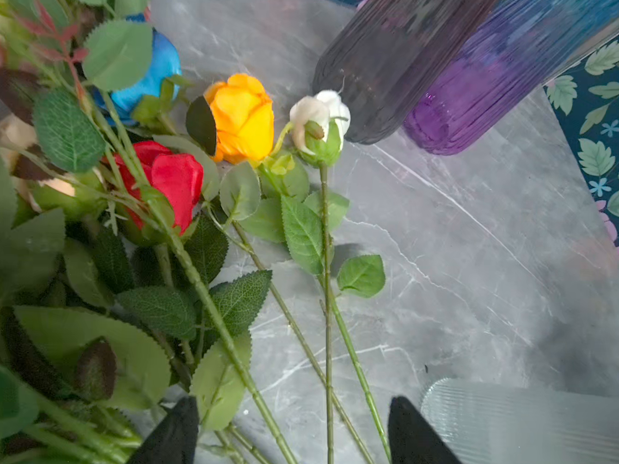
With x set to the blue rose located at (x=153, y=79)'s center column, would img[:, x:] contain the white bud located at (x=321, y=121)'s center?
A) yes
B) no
A
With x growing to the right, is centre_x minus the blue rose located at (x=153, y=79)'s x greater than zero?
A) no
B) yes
B
